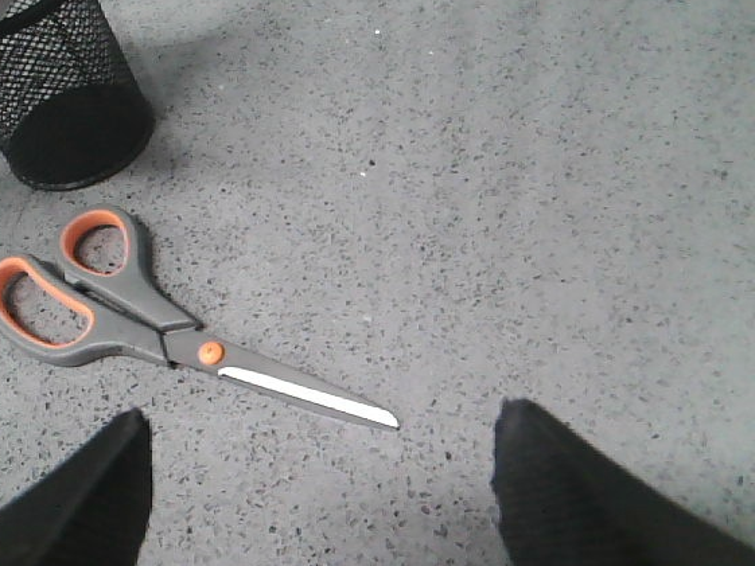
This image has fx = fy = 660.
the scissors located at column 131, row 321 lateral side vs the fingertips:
left
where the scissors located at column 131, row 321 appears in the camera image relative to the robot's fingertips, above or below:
above
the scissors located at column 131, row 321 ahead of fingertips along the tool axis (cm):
15.9
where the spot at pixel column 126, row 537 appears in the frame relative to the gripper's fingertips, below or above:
below
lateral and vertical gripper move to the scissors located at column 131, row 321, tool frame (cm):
left 8.3 / down 4.6
